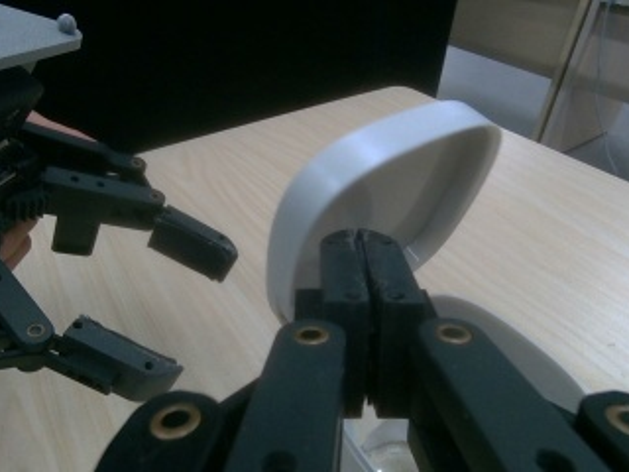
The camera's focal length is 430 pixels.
deeper object, the spot at <179, 327> vs the spot at <488, 183> - the spot at <488, 183>
deeper object, the spot at <512, 97> vs the spot at <453, 280> - the spot at <512, 97>
deeper object, the spot at <594, 160> vs the spot at <181, 87> - the spot at <594, 160>
the spot at <10, 225> camera range - 17.1 centimeters
